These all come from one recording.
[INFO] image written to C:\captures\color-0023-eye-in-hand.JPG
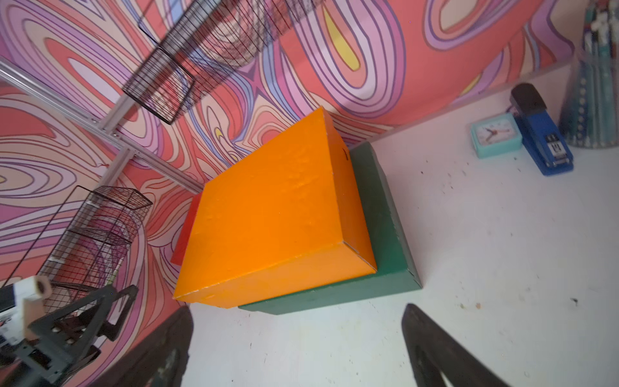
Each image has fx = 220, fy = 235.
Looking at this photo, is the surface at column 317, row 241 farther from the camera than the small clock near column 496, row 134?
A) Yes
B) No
B)
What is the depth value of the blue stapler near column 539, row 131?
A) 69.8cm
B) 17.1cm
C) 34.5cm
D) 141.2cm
C)
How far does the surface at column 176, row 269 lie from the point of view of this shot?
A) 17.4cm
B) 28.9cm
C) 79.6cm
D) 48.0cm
C)
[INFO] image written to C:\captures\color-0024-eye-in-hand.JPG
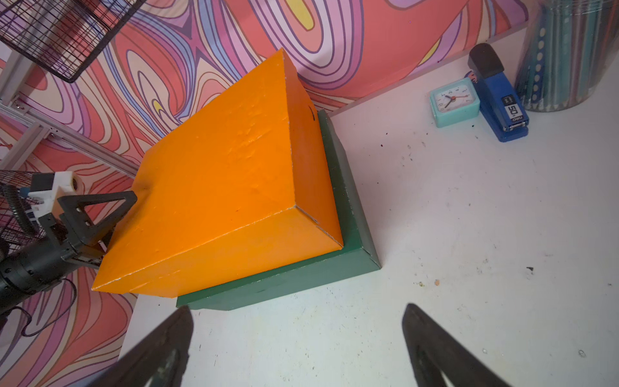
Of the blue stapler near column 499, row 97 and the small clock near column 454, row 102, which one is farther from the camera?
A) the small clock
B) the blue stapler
A)
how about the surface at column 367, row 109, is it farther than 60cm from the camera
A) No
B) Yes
A)
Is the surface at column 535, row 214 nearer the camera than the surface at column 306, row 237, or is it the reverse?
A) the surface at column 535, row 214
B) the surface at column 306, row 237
B)
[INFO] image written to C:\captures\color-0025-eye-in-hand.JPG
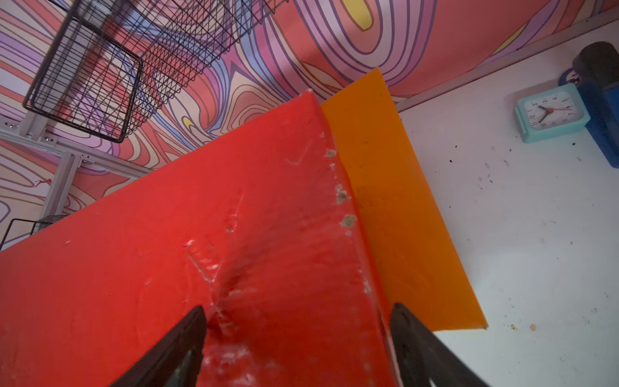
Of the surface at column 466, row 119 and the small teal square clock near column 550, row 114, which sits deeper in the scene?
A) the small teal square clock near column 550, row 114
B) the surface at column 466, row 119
B)
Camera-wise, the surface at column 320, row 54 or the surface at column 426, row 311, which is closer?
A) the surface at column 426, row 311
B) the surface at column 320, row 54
A)
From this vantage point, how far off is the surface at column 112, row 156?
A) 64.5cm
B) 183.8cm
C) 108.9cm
A)
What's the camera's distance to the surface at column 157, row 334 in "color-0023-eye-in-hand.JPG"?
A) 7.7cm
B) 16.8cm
A)
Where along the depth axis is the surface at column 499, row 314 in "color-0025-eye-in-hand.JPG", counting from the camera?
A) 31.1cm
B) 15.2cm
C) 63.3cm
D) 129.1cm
A)
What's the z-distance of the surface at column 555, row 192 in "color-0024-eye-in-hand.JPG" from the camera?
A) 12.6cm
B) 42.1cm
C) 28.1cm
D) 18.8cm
C)
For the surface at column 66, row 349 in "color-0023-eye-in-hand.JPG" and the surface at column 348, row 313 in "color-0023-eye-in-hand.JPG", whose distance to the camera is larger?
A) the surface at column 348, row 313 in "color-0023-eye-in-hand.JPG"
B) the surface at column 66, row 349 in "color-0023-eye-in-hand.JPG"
A)
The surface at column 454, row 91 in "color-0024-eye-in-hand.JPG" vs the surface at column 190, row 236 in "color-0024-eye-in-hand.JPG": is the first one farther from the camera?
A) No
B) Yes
B)
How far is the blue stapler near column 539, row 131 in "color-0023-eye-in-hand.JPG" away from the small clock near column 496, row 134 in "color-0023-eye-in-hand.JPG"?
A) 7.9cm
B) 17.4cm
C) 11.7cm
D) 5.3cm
D)
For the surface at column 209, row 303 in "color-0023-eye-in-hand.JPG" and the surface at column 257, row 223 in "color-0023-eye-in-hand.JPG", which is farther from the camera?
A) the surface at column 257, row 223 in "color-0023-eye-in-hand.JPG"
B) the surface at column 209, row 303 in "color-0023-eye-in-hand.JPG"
B)
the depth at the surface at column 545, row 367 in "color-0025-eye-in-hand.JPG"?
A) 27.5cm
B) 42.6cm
A)
